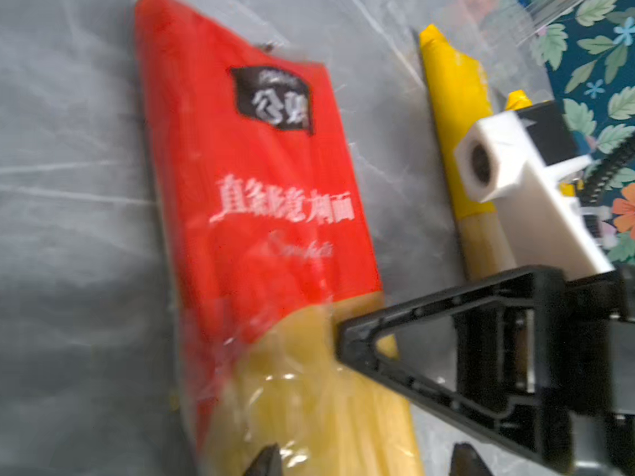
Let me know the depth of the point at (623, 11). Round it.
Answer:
Depth: 21in.
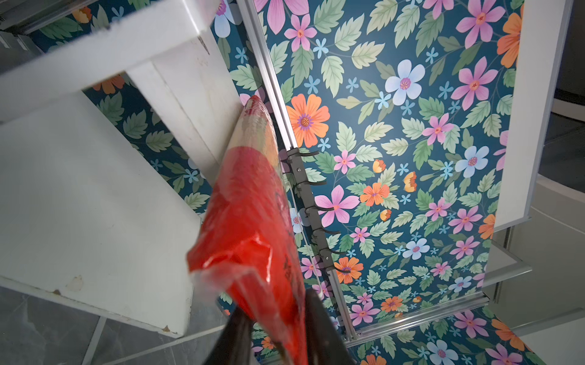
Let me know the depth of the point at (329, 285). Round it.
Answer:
Depth: 29in.
